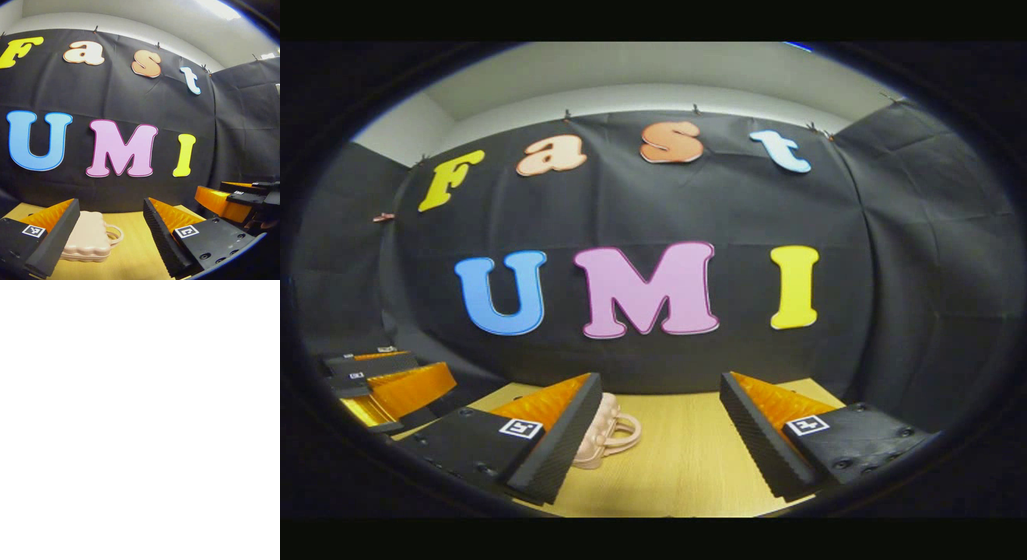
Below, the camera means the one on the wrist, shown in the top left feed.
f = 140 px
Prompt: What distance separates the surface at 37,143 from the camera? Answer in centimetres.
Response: Its depth is about 49.2 cm.

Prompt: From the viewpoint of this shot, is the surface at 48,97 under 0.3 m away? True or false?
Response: False.

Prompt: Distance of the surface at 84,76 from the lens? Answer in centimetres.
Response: 60.1 cm or so.

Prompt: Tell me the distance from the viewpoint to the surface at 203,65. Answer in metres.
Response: Maybe 1.296 m.

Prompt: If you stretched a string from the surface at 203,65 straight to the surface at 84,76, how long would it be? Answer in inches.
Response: Around 57.6 in.

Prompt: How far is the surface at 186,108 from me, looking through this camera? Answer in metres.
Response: Roughly 0.910 m.

